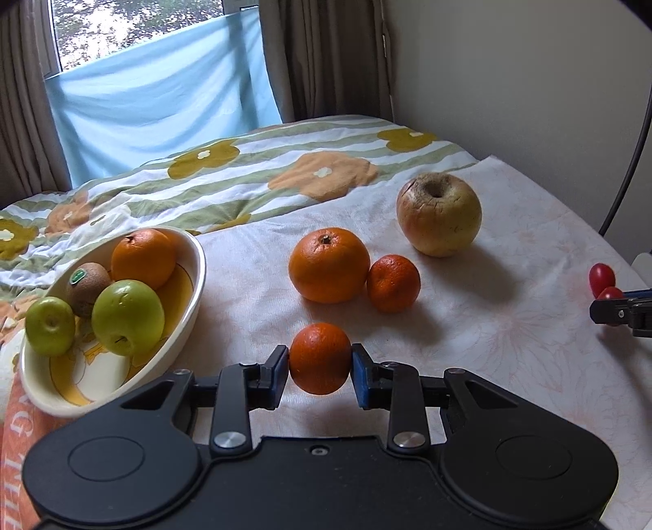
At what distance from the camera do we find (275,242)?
0.912ft

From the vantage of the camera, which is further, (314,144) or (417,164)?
(314,144)

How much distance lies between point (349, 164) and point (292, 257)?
2.198 feet

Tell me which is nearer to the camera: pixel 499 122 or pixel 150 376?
pixel 150 376

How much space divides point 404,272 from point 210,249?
0.610 ft

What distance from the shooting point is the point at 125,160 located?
1208mm

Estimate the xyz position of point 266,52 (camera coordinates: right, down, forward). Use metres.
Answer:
(-0.237, -1.031, 1.056)

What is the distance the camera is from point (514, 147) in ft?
2.468

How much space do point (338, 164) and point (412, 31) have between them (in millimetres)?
802

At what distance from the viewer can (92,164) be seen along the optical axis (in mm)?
1139

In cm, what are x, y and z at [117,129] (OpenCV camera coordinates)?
(-98.3, -74.8, 109.7)

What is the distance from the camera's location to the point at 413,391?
0.088 m

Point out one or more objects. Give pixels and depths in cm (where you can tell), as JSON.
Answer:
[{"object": "small mandarin", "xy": [320, 358], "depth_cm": 13.1}, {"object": "big apple", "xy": [439, 219], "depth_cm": 21.3}, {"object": "fruit bowl", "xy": [194, 285]}]

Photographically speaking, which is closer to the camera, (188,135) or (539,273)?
(539,273)

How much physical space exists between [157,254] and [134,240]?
0.024 metres

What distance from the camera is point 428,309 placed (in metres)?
0.209

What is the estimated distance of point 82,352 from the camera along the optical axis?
0.196m

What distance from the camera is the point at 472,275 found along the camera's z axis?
0.749 ft
